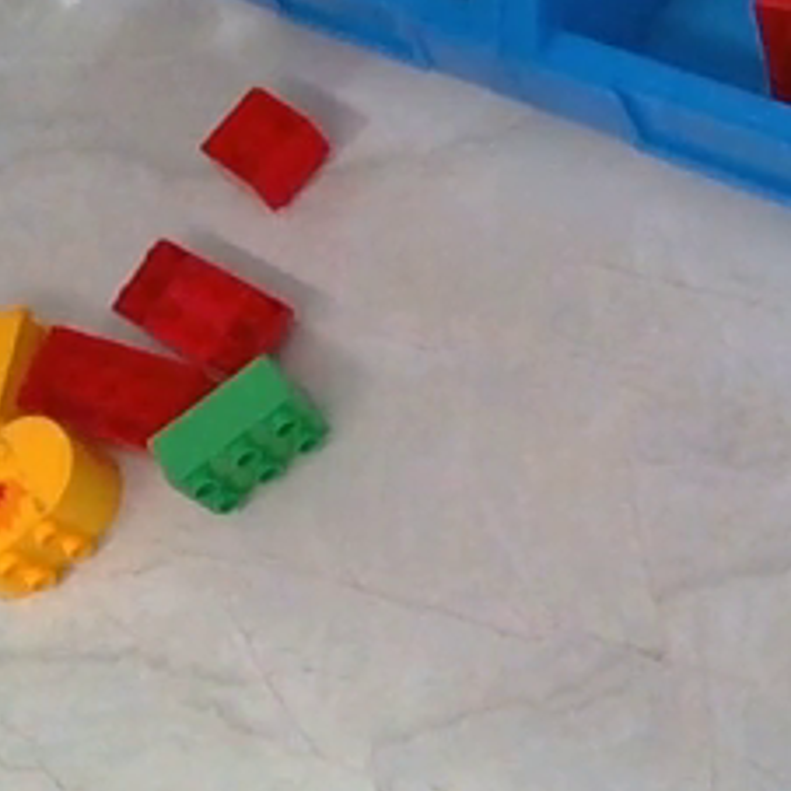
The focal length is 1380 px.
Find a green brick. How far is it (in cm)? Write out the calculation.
Pixel: (243, 435)
Opposite edges: (175, 489), (299, 392)
Apparent span = √((299 - 175)² + (489 - 392)²) = 157 px
Physical span ≈ 5.0 cm
Depth = focal length × physical span / apparent span = 1380 × 5.0 / 157 = 43.9 cm
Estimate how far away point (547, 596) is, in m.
0.406
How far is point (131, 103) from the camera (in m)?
0.550
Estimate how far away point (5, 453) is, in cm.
45.7
